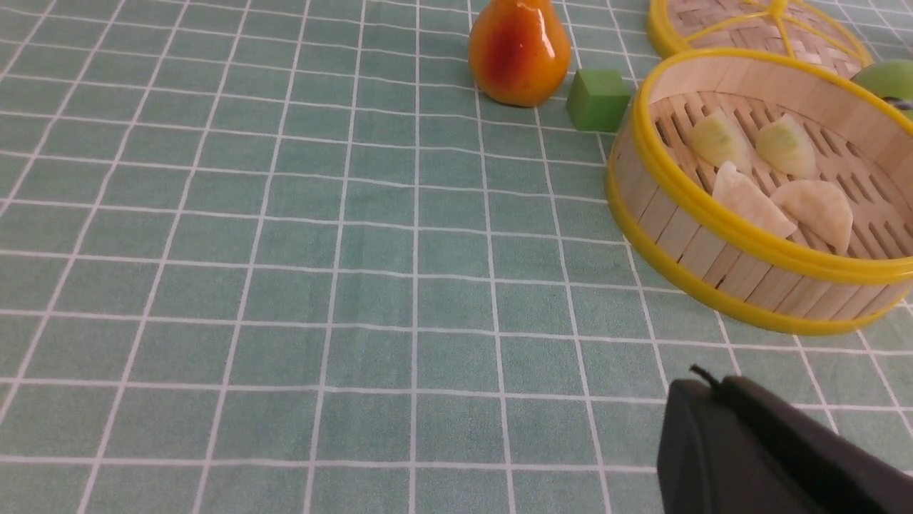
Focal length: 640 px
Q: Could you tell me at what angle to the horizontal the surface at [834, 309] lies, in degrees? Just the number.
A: 89
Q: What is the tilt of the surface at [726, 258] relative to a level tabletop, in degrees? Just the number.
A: 88
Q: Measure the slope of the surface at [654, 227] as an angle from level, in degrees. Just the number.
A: 89
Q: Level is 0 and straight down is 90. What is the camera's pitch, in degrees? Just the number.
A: 49
